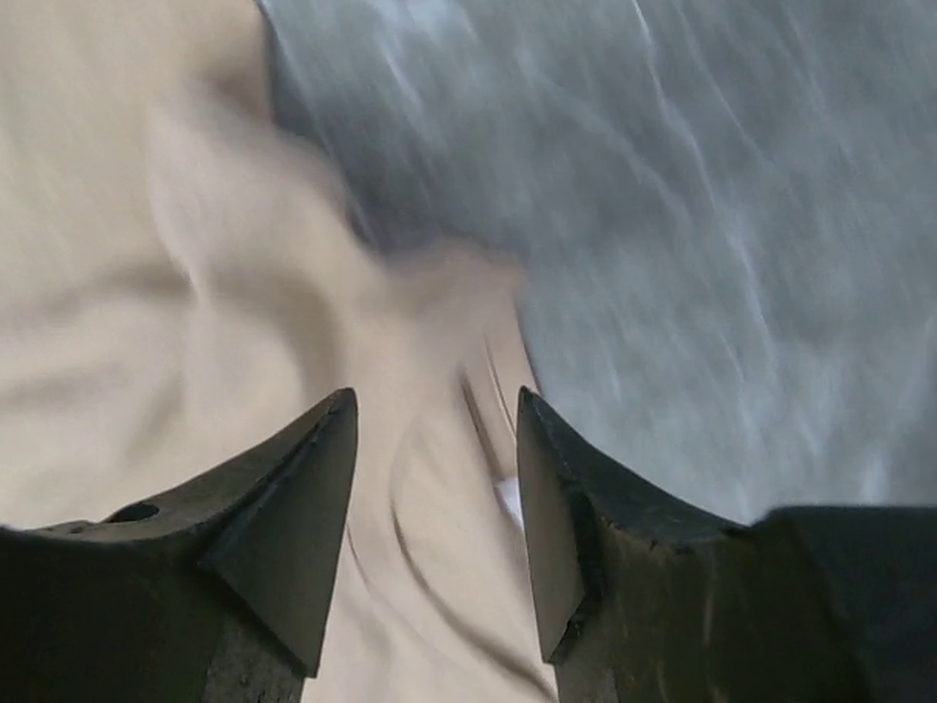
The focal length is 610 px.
The fabric located at x=171, y=272 lies to the gripper's left.
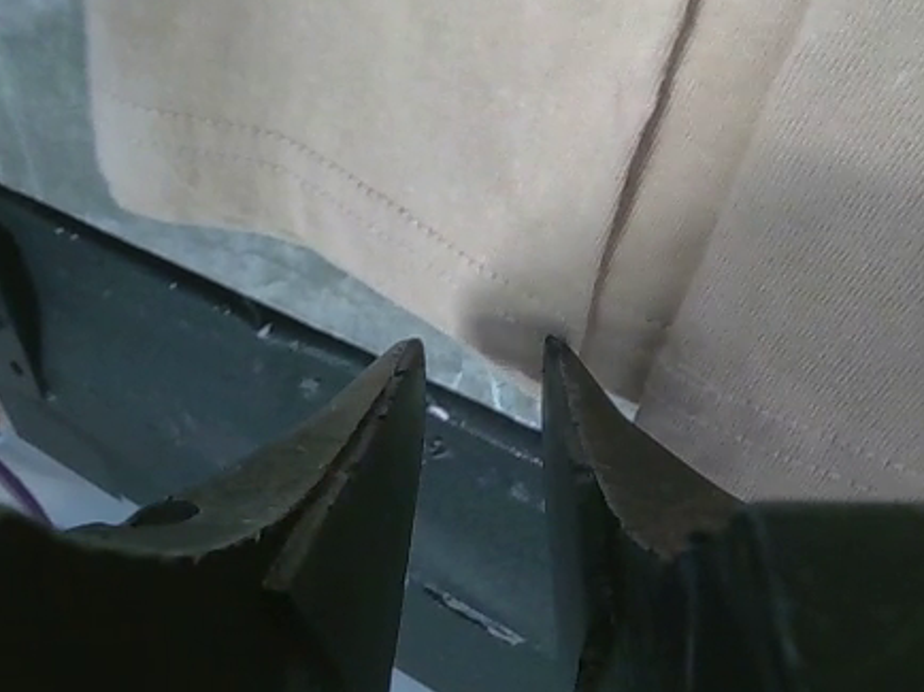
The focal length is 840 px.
The tan cloth located at x=737, y=73 lies to the gripper's right.
